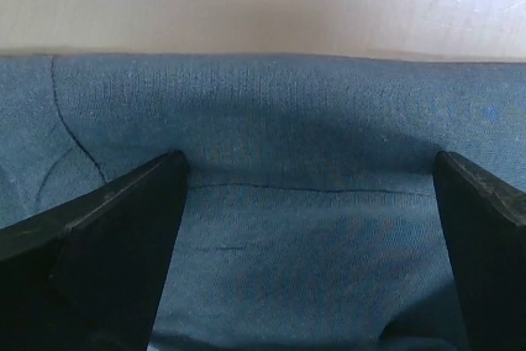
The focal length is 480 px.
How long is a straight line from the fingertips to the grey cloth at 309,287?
That's about 4.8 centimetres.
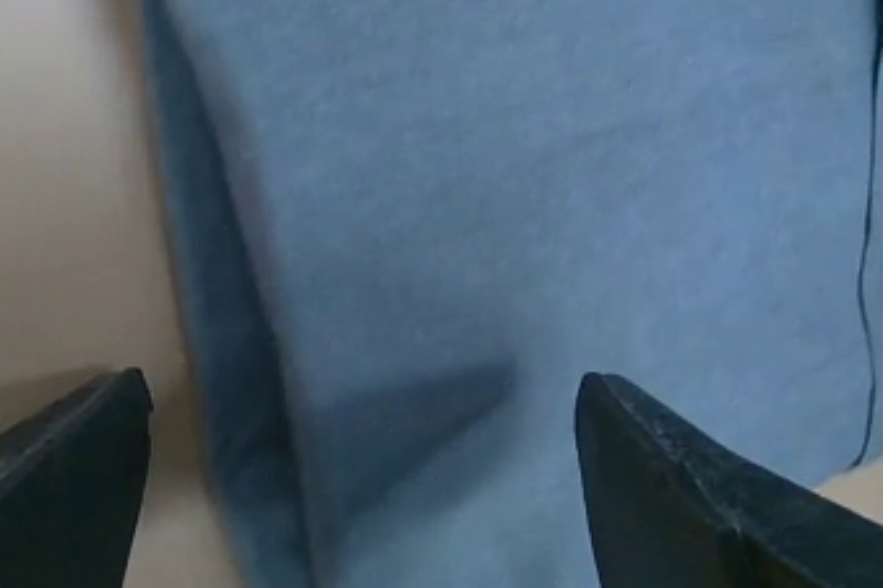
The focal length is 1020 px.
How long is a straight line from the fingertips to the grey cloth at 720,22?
That's about 8.6 centimetres.
